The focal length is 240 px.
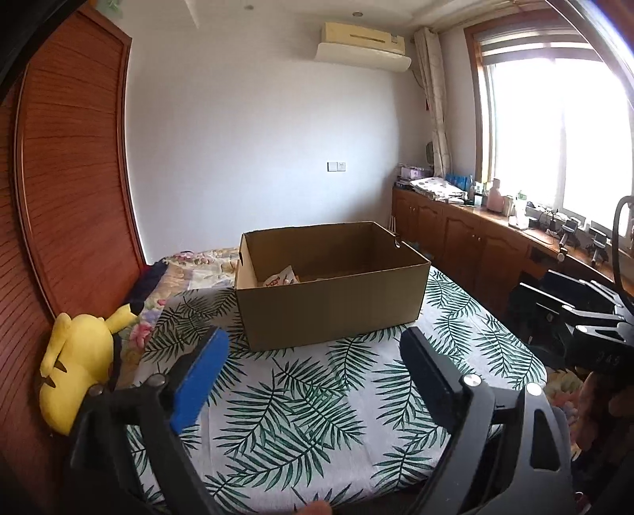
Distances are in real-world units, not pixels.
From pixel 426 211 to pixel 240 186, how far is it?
5.216 feet

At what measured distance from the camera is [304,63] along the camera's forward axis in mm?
1599

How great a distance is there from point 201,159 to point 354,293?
2.002 metres

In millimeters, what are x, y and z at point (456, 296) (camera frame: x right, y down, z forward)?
(319, 75, 481)

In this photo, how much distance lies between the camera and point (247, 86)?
1607 mm

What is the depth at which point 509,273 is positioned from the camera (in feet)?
3.523

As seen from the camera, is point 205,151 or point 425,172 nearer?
point 205,151

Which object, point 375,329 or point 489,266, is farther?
point 489,266

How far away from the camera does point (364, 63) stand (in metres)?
1.633

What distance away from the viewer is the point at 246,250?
0.481 meters

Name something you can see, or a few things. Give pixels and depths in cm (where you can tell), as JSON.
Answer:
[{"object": "yellow plush toy", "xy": [75, 369]}, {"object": "cardboard box", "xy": [331, 317], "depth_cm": 36.2}]

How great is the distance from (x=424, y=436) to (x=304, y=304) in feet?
0.800

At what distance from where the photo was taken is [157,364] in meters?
0.317

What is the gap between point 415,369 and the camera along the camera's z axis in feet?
0.301

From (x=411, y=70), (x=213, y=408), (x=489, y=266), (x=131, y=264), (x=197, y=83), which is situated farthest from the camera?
(x=411, y=70)

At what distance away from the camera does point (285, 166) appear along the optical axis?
1.999 metres

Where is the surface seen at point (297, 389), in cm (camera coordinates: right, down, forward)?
(-2.5, 17.2, 30.1)

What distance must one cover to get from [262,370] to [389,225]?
7.672 ft
